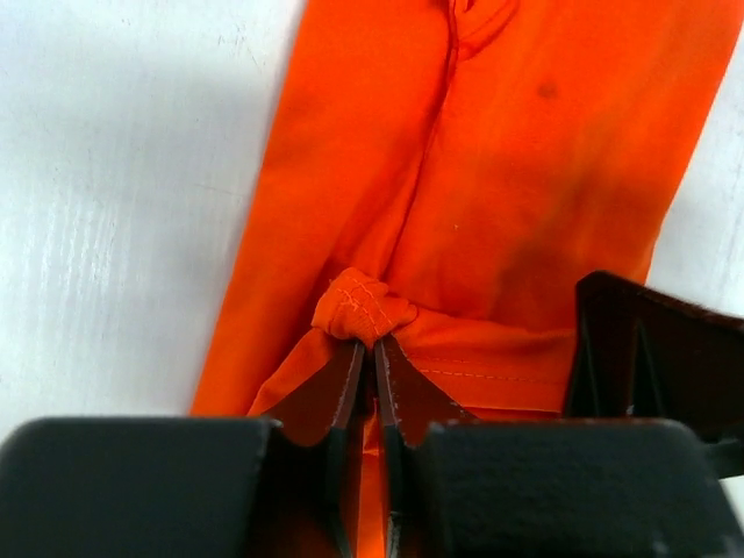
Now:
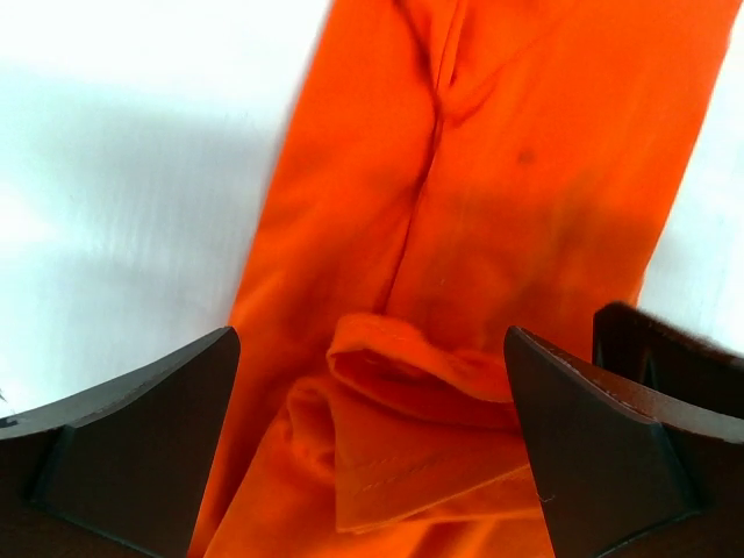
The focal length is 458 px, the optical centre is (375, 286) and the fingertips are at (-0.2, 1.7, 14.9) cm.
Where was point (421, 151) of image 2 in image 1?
[434, 84]
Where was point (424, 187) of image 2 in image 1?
[437, 123]
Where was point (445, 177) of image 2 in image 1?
[460, 112]
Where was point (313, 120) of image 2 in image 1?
[316, 51]
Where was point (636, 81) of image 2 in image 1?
[665, 7]
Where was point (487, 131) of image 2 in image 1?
[506, 61]
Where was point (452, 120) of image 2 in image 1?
[468, 48]
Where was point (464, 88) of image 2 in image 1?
[482, 11]
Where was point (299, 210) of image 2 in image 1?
[302, 157]
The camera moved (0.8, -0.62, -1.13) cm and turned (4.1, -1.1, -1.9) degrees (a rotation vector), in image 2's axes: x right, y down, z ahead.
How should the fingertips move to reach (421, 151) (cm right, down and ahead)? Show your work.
Same point in image 1: (434, 84)
Lens distortion: small
Without the rotation = (434, 84) rotated by (-4.1, 1.1, 1.9) degrees = (447, 124)
Parallax in y = 124 - 151 = -27 px
Pixels from centre = 124 - 286 = -162 px
Depth = (focal length × move down - pixels from centre × move ahead) / parallax = (458 × (-0.62) - (-162) × (-1.13)) / (-27) = (-283.96 - 183.06) / (-27) = -467.02 / (-27) = 17.3 cm
Right of the camera = (x - centre x) × depth / focal length = (421 - 375) × 17.3 / 458 = 1.7 cm
Down from the camera = (y - centre y) × depth / focal length = (151 - 286) × 17.3 / 458 = -5.1 cm
From the fingertips = (right, down, depth) - fingertips = (1.7, -5.1, 17.3) - (-0.2, 1.7, 14.9) = (1.9, -6.8, 2.4) cm
Between the fingers? no
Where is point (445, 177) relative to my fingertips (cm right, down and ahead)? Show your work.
Same point in image 1: (460, 112)
Lens distortion: small
Without the rotation = (460, 112) rotated by (-4.1, 1.1, 1.9) degrees = (472, 151)
Parallax in x = 472 - 445 = 27 px
Pixels from centre = 472 - 375 = 97 px
Depth = (focal length × move right - pixels from centre × move ahead) / parallax = (458 × 0.8 - 97 × (-1.13)) / 27 = (366.4 - (-109.61)) / 27 = 476.01 / 27 = 17.6 cm
Right of the camera = (x - centre x) × depth / focal length = (445 - 375) × 17.6 / 458 = 2.7 cm
Down from the camera = (y - centre y) × depth / focal length = (177 - 286) × 17.6 / 458 = -4.2 cm
From the fingertips = (right, down, depth) - fingertips = (2.7, -4.2, 17.6) - (-0.2, 1.7, 14.9) = (2.9, -5.9, 2.7) cm
Between the fingers? no
